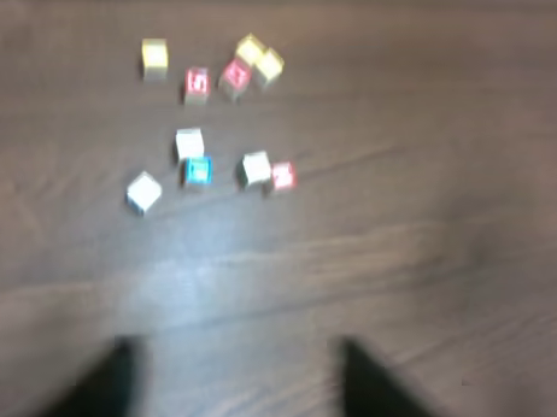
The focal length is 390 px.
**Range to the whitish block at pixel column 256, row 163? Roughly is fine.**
49 centimetres.

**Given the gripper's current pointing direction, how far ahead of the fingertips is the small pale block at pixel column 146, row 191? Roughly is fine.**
35 centimetres.

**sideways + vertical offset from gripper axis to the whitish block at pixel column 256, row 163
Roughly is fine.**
3 centimetres right, 8 centimetres down.

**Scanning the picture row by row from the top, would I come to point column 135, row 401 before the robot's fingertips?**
No.

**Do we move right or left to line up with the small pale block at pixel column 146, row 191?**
Left.

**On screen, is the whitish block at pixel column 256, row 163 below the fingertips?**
No.

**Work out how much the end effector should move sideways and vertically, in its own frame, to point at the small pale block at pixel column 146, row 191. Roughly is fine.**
10 centimetres left, 10 centimetres down.

